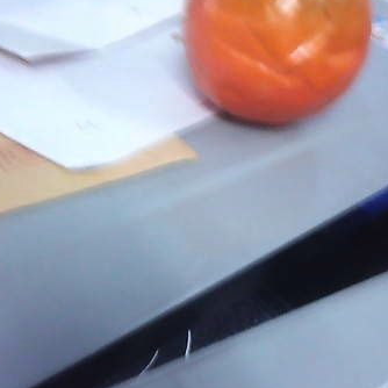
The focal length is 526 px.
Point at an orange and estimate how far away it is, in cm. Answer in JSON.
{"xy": [280, 23], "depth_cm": 18.2}
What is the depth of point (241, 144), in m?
0.212
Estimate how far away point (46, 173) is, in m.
0.175
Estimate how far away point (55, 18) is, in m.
0.269
